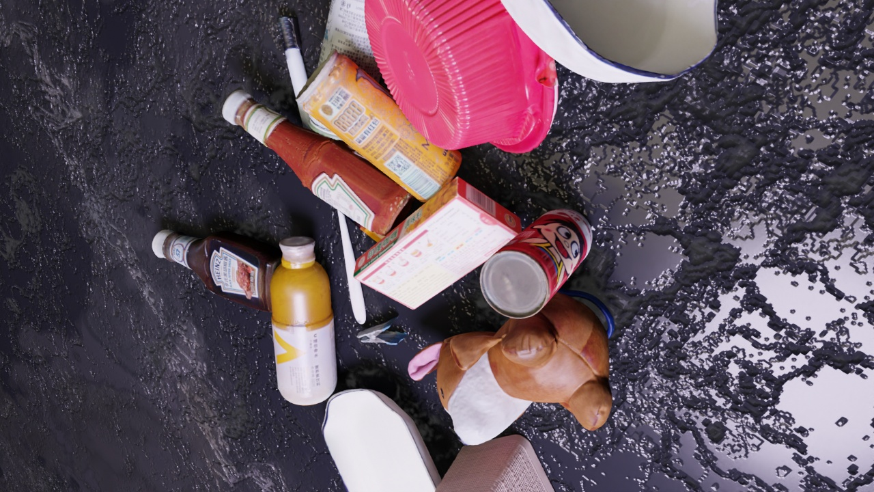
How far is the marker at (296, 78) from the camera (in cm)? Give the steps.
Edges: (285, 15), (309, 128)
True span across the line of sight ≈ 11.6 cm
Apparent span = √((309 - 285)² + (128 - 15)²) = 116 px
Focal length ≈ 630 px
Distance from the camera = focal length · true span / apparent span = 630 · 11.6 / 116 = 63.0 cm
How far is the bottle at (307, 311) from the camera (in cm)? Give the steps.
Edges: (297, 236), (308, 406)
True span across the line of sight ≈ 18.9 cm
Apparent span = √((308 - 297)² + (406 - 236)²) = 170 px
Distance from the camera = focal length · true span / apparent span = 630 · 18.9 / 170 = 70.0 cm
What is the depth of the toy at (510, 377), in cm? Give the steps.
Edges: (440, 403), (607, 335)
True span across the line of sight ≈ 16.2 cm
Apparent span = √((607 - 440)² + (403 - 335)²) = 180 px
Distance from the camera = focal length · true span / apparent span = 630 · 16.2 / 180 = 56.7 cm
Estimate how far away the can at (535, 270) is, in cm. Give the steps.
Edges: (582, 215), (491, 307)
True span across the line of sight ≈ 10.5 cm
Apparent span = √((582 - 491)² + (307 - 215)²) = 129 px
Distance from the camera = focal length · true span / apparent span = 630 · 10.5 / 129 = 51.3 cm
